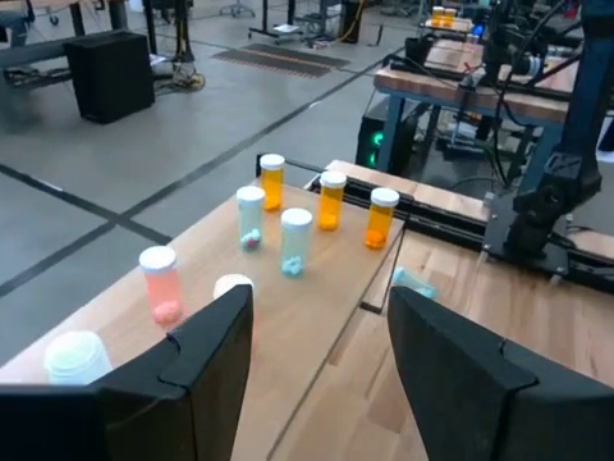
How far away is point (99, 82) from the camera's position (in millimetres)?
2964

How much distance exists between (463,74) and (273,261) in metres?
1.554

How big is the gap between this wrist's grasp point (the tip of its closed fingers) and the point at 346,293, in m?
0.268

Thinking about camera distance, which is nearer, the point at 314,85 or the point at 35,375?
the point at 35,375

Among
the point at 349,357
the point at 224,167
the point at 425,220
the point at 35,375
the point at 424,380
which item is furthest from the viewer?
the point at 224,167

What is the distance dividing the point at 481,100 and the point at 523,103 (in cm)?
15.0

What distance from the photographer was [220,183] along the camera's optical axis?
2.525 meters

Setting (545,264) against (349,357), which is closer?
(349,357)

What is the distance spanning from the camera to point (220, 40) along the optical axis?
17.800ft

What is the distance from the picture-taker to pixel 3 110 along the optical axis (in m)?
2.895

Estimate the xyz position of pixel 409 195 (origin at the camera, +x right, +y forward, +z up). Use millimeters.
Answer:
(194, 796, 67)

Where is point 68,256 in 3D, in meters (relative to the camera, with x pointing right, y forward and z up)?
(-1.099, 1.852, -0.120)

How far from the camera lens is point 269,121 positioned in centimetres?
340.5

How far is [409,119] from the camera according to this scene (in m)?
2.087

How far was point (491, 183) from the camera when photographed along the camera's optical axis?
246.0 cm

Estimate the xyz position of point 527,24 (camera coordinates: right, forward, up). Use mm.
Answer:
(801, 1534, 748)

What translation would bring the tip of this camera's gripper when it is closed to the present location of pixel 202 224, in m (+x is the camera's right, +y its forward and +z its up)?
(-0.119, 0.335, 0.026)

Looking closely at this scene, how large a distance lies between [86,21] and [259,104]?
176.1cm

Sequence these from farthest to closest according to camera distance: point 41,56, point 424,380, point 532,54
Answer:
point 41,56 → point 532,54 → point 424,380

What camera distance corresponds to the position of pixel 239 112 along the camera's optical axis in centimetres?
353.0

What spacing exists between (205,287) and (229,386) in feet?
0.973

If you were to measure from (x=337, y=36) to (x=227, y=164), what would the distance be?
12.502ft

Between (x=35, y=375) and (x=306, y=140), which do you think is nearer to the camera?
(x=35, y=375)

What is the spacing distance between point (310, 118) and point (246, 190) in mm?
3251

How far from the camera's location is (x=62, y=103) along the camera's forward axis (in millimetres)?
3419

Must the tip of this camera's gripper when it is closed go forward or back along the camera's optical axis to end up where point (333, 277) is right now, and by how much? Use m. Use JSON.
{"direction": "forward", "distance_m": 0.280}

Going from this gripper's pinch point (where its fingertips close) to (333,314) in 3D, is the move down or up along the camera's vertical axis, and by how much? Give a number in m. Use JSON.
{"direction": "down", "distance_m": 0.051}
